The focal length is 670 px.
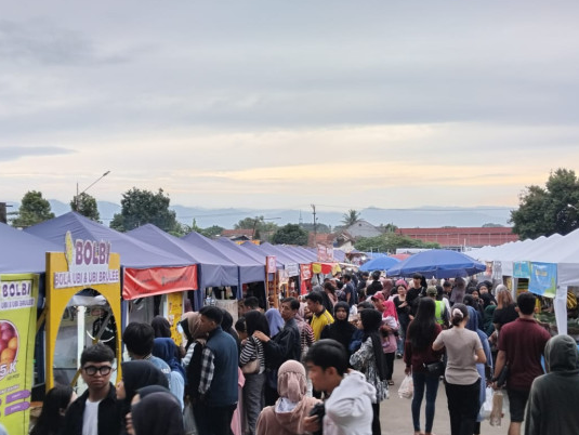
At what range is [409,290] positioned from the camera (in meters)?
14.3

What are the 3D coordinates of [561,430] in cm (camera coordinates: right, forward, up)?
(180, 435, -141)

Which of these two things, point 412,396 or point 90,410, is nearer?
point 90,410

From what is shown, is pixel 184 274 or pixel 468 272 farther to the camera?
pixel 468 272

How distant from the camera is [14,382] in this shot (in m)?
5.18

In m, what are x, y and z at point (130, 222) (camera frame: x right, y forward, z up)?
(-17.16, 71.98, -0.56)

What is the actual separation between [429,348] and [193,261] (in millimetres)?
4709

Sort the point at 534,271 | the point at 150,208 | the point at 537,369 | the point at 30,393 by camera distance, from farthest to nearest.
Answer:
the point at 150,208 > the point at 534,271 > the point at 537,369 > the point at 30,393

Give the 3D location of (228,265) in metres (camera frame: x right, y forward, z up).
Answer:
(-1.14, 12.55, -0.91)

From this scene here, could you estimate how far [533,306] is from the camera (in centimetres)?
675

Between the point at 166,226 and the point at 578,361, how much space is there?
69.4 metres

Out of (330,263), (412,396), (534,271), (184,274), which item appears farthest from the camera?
(330,263)

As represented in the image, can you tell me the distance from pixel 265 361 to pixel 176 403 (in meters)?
4.30

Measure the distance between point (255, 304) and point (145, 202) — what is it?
6464 centimetres

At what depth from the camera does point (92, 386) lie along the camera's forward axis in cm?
382

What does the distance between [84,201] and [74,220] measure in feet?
134

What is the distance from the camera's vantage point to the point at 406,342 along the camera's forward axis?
776cm

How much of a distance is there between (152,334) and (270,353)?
2.28m

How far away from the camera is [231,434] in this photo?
630cm

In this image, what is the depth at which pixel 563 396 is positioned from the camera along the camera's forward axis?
173 inches

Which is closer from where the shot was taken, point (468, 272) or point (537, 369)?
point (537, 369)

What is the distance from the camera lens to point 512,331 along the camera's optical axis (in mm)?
6777

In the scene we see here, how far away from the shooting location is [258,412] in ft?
23.5
